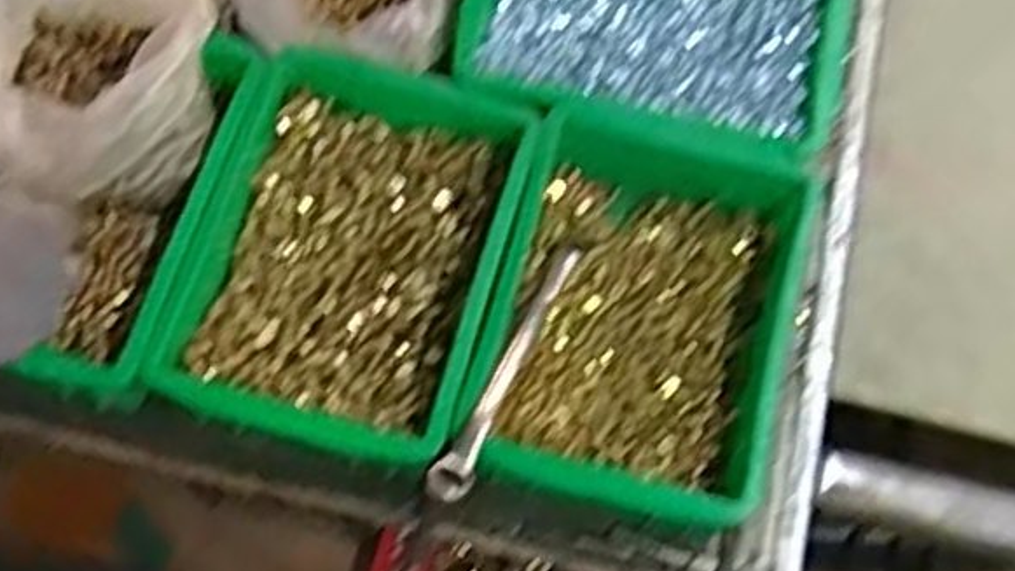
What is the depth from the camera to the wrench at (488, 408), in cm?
77.8
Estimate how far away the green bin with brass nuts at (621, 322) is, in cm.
81.0
